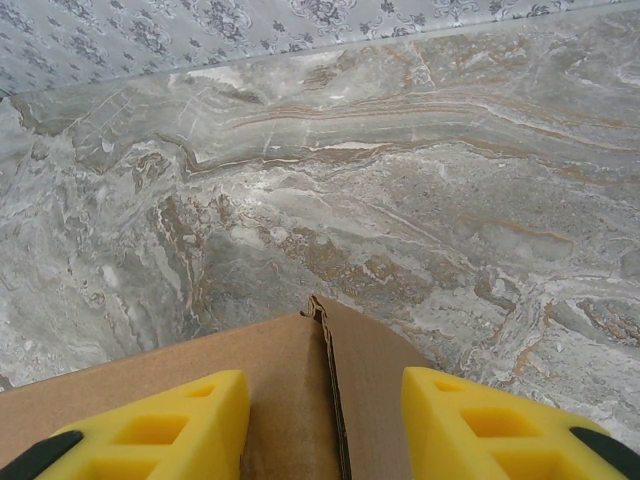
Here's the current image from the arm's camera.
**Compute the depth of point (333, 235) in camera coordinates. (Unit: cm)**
29.8

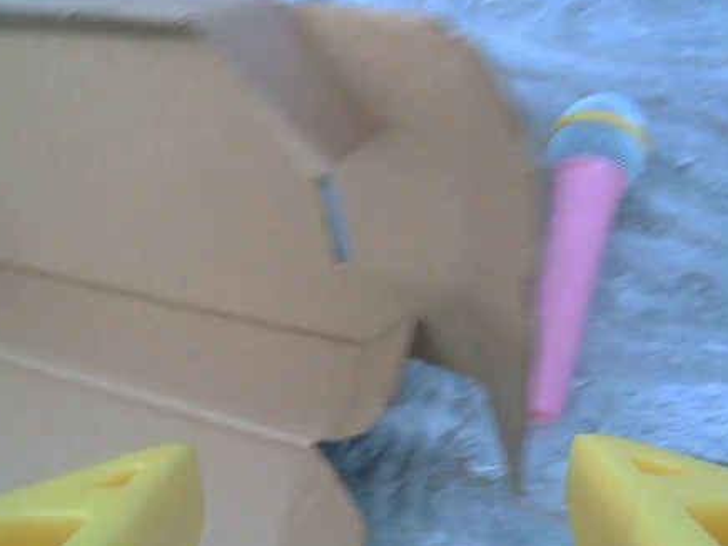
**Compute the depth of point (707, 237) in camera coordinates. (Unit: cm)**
34.2

